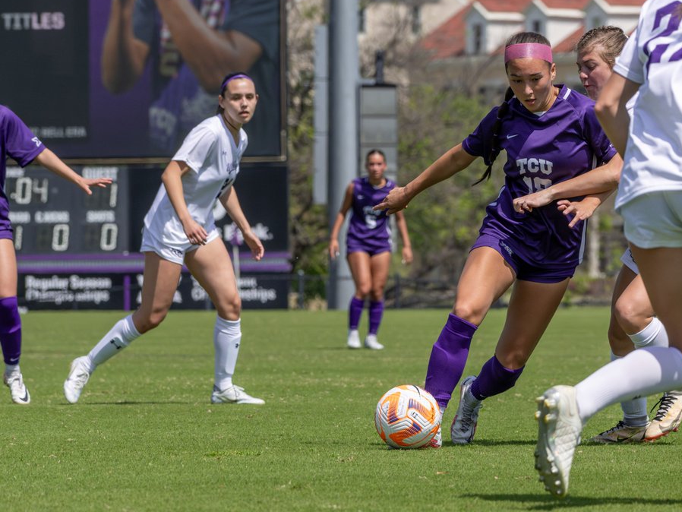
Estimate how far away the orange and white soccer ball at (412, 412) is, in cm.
1489.8
